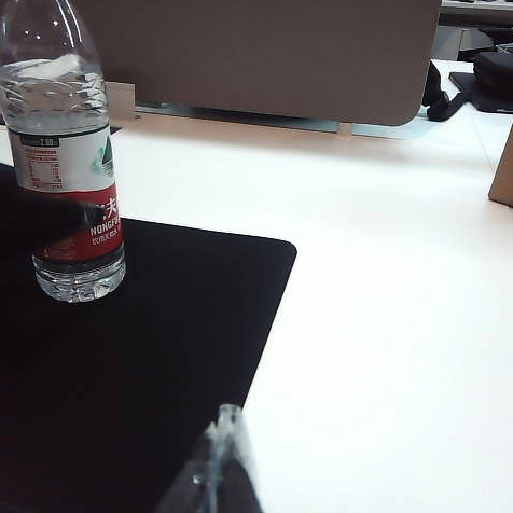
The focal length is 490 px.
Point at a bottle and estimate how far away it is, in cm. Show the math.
Position in the image: (53, 92)
Edge pixels: (13, 154), (109, 138)
Size in pixels = sqrt((109 - 13)^2 + (154 - 138)^2) = 97 px
Physical size: about 5.9 cm
Distance = focal length * physical size / size in pixels = 490 * 5.9 / 97 = 29.8 cm
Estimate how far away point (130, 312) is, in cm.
35.3
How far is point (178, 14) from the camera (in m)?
0.700
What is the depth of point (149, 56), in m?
0.743
